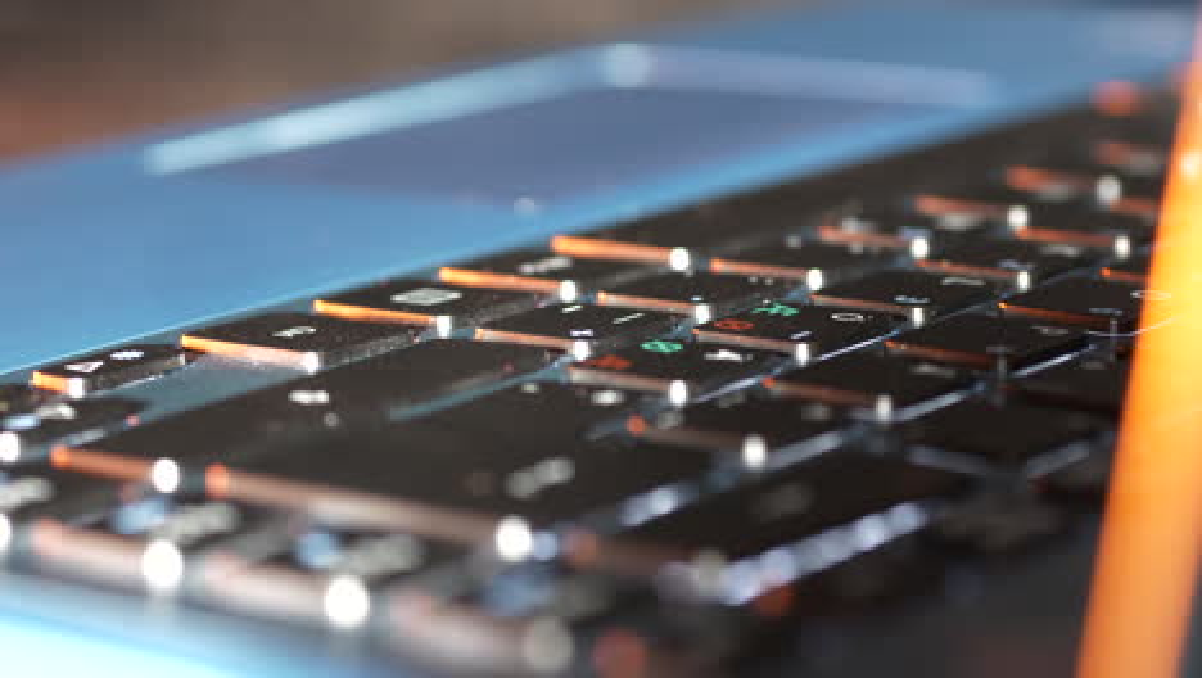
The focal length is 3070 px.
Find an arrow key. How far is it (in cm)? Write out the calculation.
Position in the image: (109, 368)
Edges: (34, 383), (183, 355)
Size in the image = sqrt((183 - 34)^2 + (383 - 355)^2) = 152 px
Physical size: about 1.4 cm
Depth = focal length * physical size / size in the image = 3070 * 1.4 / 152 = 28.3 cm
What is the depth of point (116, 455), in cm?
25.0
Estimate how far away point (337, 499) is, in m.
0.238
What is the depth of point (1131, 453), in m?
0.255
